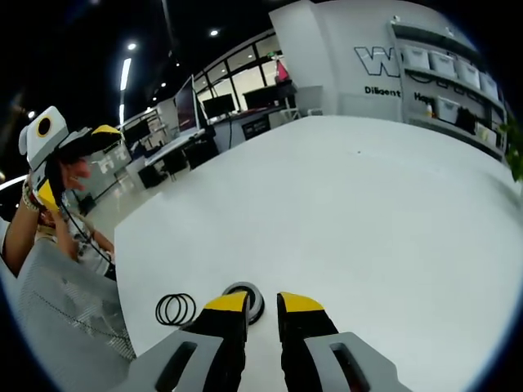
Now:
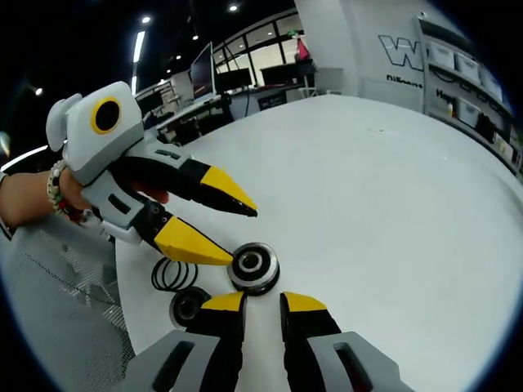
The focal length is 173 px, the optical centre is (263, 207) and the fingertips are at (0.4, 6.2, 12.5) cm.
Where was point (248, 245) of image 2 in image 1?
[238, 284]
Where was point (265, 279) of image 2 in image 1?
[253, 312]
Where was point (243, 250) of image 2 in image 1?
[234, 289]
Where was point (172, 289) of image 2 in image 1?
[174, 323]
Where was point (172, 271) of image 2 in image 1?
[174, 308]
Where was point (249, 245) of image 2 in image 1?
[240, 284]
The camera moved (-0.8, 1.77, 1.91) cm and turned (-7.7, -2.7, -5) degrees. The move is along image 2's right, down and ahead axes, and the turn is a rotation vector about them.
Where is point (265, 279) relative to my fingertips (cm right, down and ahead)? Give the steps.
Match in image 1: (253, 312)
Lens distortion: large, but it has little effect on this depth
With the camera's turn undone = (253, 312) rotated by (7.7, 2.7, 5) degrees = (254, 281)
Disparity in x = 254 - 265 = -11 px
Pixels from centre = 254 - 263 = -9 px
Depth = (focal length * move right - pixels from centre * move ahead) / disparity = (173 * (-0.8) - (-9) * 1.91) / (-11) = (-138.4 - (-17.19)) / (-11) = -121.21 / (-11) = 11.0 cm
Right of the camera ~ 0.2 cm
Down from the camera ~ 4.8 cm
From the fingertips = (right, down, depth) - fingertips = (0.2, 4.8, 11.0) - (0.4, 6.2, 12.5) = (-0.2, -1.4, -1.5) cm
If I closed now, would that point be between the fingertips? maybe
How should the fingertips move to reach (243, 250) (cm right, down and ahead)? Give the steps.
Match in image 1: (234, 289)
Lens distortion: small
With the camera's turn undone = (234, 289) rotated by (7.7, 2.7, 5) degrees = (238, 259)
Disparity in y = 259 - 250 = 9 px, too small to triangulate
Depth ~ 14.0 cm
Right of the camera = (x - centre x) * depth / focal length = (243 - 263) * 14.0 / 173 = -1.6 cm
Down from the camera = (y - centre y) * depth / focal length = (250 - 207) * 14.0 / 173 = 3.5 cm
From the fingertips = (right, down, depth) - fingertips = (-1.6, 3.5, 14.0) - (0.4, 6.2, 12.5) = (-2.0, -2.7, 1.5) cm
If I closed now, would that point be between the fingertips? no
